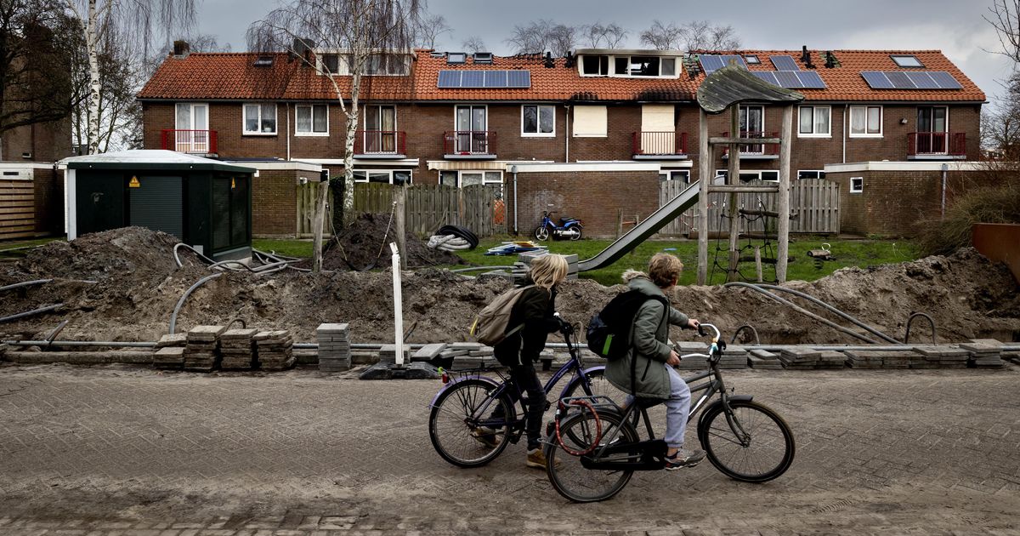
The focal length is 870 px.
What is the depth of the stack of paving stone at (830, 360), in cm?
1072.7
